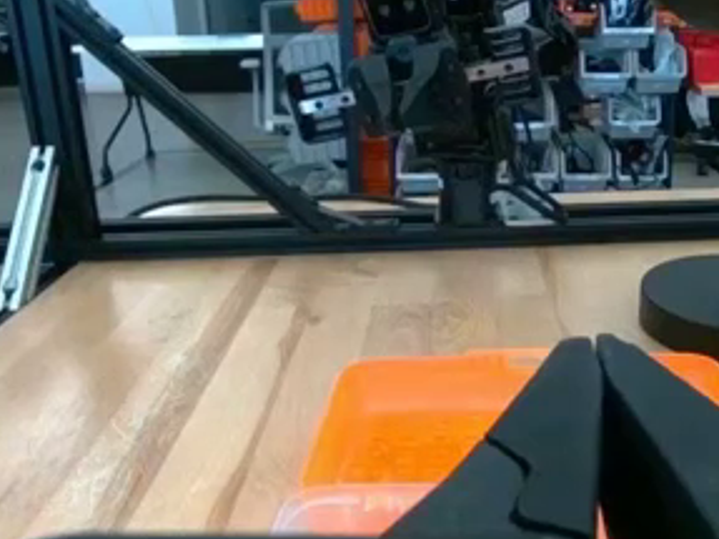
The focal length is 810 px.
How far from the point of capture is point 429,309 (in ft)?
2.026

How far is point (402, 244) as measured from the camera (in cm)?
74.9

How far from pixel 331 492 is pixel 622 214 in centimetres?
50.8

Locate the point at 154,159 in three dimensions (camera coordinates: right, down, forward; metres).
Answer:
(-0.894, -0.500, 3.858)

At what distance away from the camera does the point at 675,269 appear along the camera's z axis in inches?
23.07

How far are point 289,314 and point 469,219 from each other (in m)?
0.211

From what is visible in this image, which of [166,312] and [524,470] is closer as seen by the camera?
[524,470]

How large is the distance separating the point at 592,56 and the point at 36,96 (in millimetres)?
1742

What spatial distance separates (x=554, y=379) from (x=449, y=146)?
655 millimetres

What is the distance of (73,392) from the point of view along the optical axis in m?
0.548

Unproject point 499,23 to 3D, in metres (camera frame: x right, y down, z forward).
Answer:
(0.103, -0.181, 0.582)

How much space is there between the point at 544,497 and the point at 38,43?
748 millimetres

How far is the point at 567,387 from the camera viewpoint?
0.281 feet

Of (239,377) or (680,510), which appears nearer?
(680,510)

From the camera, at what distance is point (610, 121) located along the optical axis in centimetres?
217.6

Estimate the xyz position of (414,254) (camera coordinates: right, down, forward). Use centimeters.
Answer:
(5.2, -1.4, 73.4)

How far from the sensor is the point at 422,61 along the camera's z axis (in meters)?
0.549

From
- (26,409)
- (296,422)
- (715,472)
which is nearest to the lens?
(715,472)

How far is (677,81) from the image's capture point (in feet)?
6.841

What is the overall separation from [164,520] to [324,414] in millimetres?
111

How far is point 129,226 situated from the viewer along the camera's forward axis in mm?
823

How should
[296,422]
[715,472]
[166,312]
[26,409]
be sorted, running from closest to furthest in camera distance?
[715,472]
[296,422]
[26,409]
[166,312]

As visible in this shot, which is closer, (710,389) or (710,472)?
(710,472)
